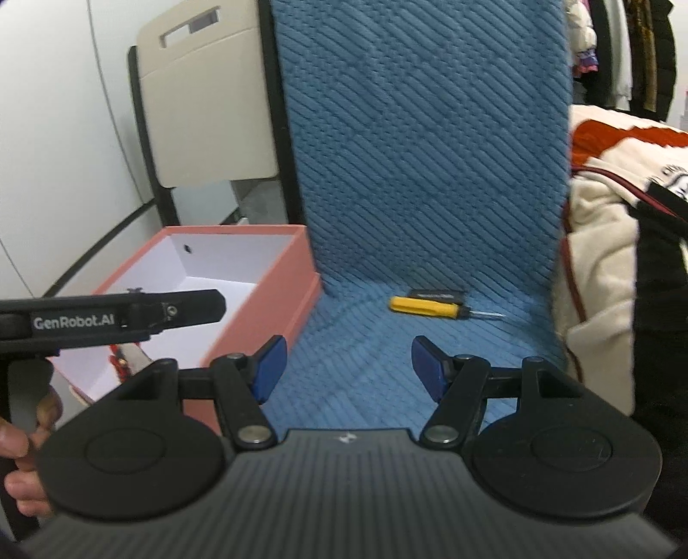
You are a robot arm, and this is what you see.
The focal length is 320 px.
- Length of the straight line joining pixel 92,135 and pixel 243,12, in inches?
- About 20.4 in, straight-line.
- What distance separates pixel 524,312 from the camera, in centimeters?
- Its depth is about 41.2 cm.
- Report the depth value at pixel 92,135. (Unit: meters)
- I'd estimate 0.528 m.
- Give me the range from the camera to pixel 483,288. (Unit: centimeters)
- 42.3 cm from the camera.
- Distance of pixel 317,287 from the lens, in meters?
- The camera is 0.503 m from pixel 317,287.
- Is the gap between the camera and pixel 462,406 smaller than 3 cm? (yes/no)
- no
